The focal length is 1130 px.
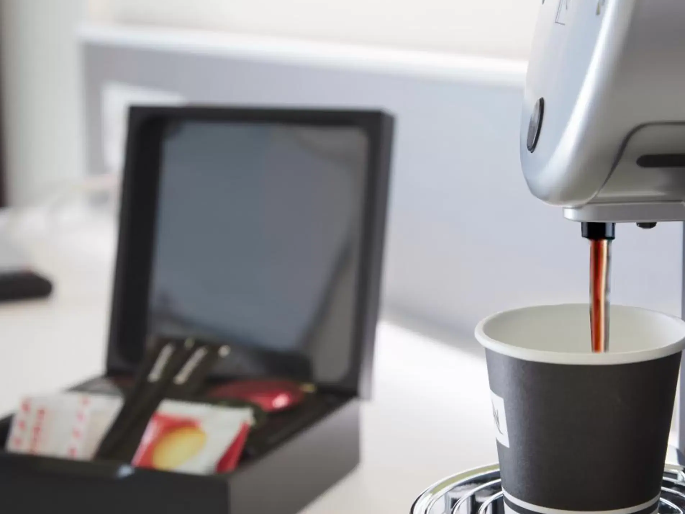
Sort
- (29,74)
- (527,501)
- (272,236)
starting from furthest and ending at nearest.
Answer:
(29,74)
(272,236)
(527,501)

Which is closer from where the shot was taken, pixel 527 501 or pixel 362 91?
pixel 527 501

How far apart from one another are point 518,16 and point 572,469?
68 centimetres

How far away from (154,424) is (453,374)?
37 centimetres

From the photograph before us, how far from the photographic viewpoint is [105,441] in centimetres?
70

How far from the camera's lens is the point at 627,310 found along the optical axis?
49cm

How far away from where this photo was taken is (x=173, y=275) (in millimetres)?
963

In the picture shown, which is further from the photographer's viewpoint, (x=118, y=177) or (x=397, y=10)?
(x=118, y=177)

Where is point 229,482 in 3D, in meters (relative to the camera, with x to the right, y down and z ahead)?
(-0.06, 0.12, 0.62)

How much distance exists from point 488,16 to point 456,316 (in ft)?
0.96

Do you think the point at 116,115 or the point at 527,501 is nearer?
the point at 527,501

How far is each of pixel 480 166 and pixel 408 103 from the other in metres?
0.12

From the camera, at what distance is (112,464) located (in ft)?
2.15

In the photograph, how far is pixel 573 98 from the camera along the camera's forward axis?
1.32 feet

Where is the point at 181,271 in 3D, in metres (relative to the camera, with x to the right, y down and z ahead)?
(-0.14, 0.01, 0.96)

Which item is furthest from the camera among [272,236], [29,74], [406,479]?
[29,74]

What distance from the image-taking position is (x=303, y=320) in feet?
2.94

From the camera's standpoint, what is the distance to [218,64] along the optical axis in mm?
1431

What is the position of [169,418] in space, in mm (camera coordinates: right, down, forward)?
(-107, 100, 699)

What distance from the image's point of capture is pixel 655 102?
1.27ft

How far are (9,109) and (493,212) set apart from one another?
132 cm

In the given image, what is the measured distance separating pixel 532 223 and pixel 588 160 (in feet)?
2.01

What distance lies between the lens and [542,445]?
1.42 feet
